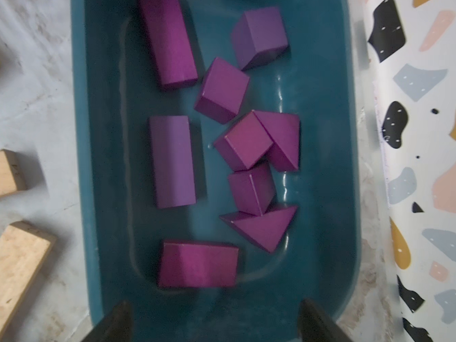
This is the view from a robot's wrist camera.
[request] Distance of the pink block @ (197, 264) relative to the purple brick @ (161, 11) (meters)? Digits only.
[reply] 0.169
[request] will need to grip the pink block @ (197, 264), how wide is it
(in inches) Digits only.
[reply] 1.3
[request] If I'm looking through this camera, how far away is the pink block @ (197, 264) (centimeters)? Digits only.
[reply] 16.7
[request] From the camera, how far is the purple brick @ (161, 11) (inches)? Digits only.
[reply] 6.3
